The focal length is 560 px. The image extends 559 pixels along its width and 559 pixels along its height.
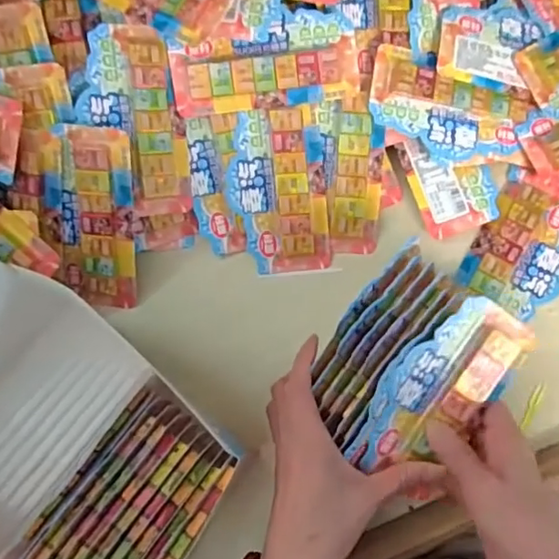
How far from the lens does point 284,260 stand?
0.466 m

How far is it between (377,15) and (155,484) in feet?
1.280

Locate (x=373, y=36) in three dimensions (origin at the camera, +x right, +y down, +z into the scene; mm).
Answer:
(78, -197, 437)

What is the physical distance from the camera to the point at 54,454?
450mm

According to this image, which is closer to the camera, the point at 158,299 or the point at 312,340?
the point at 312,340

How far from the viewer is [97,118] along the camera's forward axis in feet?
1.426

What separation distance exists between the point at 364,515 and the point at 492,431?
102mm

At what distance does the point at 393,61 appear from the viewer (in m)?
0.426

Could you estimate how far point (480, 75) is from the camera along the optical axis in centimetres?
42.7

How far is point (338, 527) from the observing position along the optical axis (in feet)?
1.144

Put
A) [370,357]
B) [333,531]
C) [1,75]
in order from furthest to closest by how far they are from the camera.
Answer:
[1,75] > [370,357] > [333,531]

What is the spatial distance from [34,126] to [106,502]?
271mm

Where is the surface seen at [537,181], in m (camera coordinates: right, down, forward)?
(0.219, -0.083, 0.446)

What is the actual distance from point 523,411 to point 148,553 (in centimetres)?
28.4

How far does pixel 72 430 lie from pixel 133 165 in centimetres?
21.0

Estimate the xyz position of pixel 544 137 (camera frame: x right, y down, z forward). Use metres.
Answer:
(0.224, -0.119, 0.442)

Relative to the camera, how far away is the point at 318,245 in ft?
1.513

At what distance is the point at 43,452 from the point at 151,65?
1.005 feet

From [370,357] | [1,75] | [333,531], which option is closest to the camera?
[333,531]

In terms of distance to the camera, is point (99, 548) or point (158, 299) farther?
point (158, 299)

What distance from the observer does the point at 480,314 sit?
38.1 centimetres

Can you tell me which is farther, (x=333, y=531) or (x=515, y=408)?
(x=515, y=408)

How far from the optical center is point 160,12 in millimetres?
404
